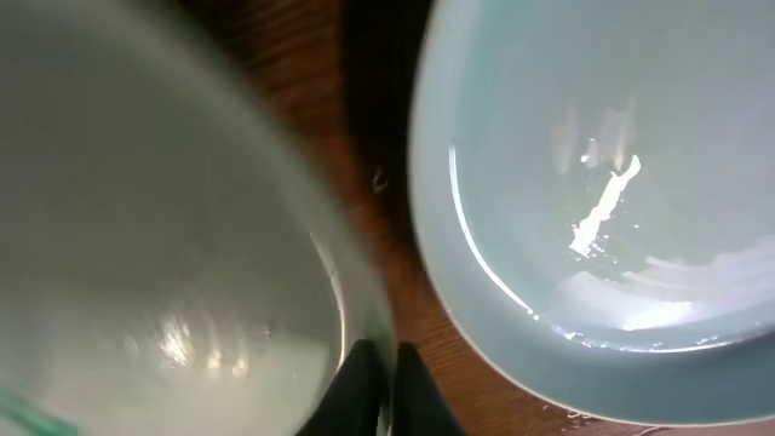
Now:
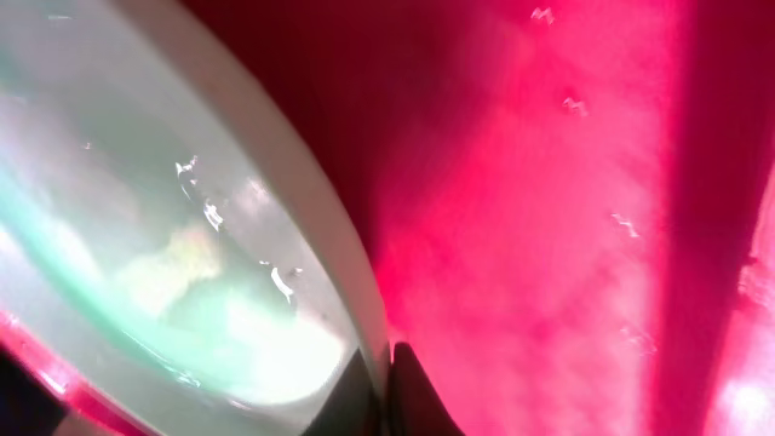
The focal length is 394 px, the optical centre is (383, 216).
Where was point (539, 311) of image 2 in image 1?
out of view
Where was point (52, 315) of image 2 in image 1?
out of view
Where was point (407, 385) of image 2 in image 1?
on the gripper
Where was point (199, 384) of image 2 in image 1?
out of view
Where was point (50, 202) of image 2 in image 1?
out of view
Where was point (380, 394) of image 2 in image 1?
on the gripper
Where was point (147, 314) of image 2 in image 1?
out of view
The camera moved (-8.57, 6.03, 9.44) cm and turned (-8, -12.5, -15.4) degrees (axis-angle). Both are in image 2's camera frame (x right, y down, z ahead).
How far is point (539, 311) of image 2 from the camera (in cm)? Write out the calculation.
Match in image 1: out of view, so can't triangulate
Estimated depth: about 10.4 cm
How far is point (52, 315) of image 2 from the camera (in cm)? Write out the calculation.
Match in image 1: out of view, so can't triangulate
Estimated depth: about 18.1 cm
